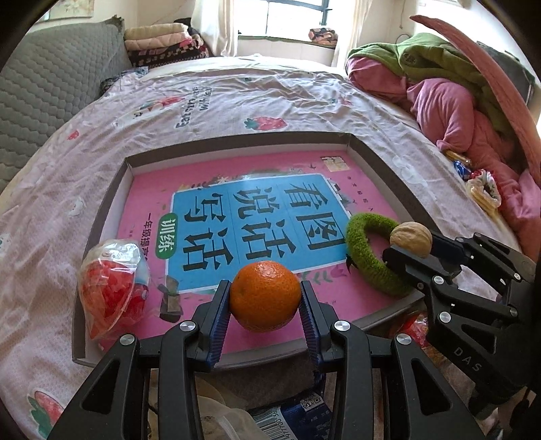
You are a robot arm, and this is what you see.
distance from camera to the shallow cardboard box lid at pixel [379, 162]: 218 millimetres
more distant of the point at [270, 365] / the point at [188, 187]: the point at [188, 187]
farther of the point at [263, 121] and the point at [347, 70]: the point at [347, 70]
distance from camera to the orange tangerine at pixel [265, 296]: 96 millimetres
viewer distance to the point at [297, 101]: 410 millimetres
